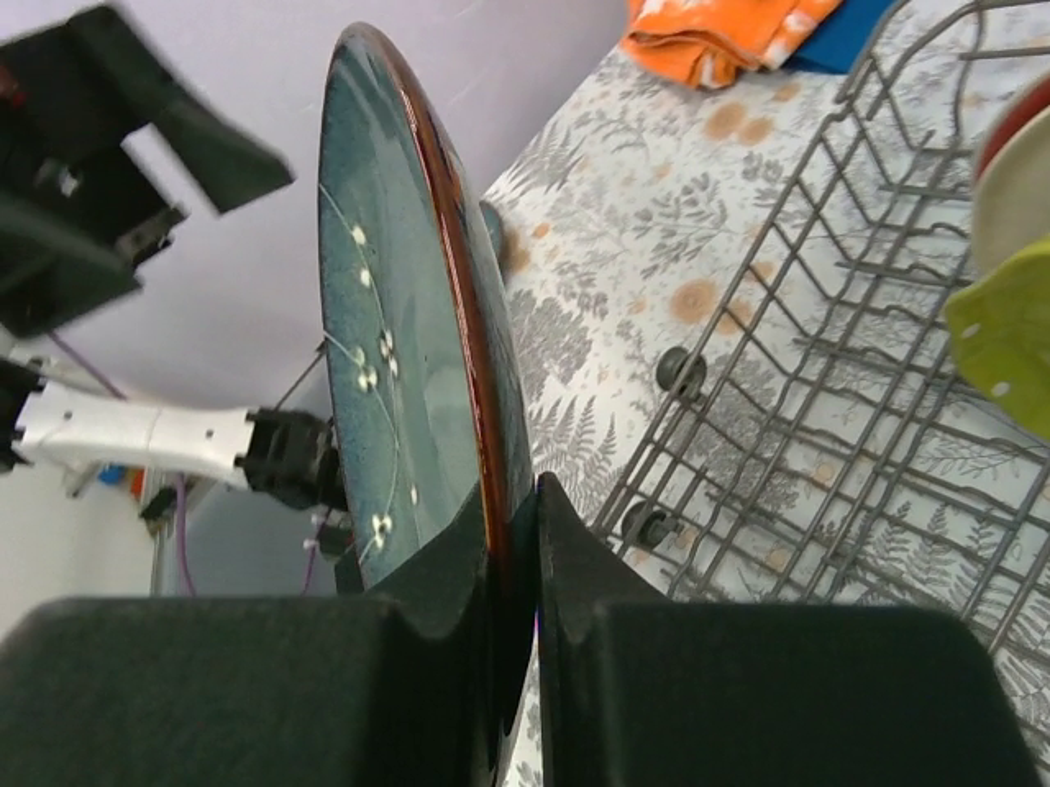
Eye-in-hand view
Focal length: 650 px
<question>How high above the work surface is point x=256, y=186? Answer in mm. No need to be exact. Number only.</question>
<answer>315</answer>
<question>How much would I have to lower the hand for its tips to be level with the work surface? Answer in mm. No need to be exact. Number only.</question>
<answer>286</answer>
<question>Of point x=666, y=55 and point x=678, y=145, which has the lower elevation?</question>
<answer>point x=678, y=145</answer>
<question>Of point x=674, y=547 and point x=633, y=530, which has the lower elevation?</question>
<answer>point x=674, y=547</answer>
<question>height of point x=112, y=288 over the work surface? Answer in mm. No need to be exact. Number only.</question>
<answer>350</answer>
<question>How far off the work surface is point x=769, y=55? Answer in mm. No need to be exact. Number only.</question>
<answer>38</answer>
